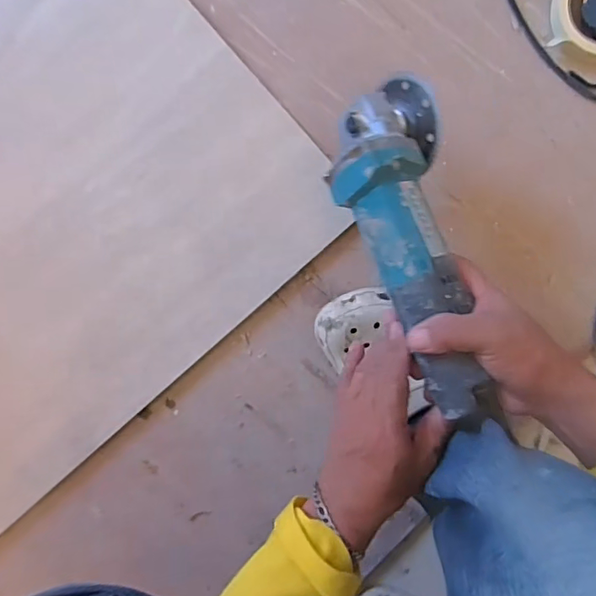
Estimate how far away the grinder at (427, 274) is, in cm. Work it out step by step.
Endpoints: (387, 80), (466, 428)
Physical size ~ 28.1 cm
Apparent size = sqrt((466 - 387)**2 + (428 - 80)**2) = 357 px
Focal length ~ 500 px
Depth = focal length * physical size / apparent size = 500 * 28.1 / 357 = 39.4 cm
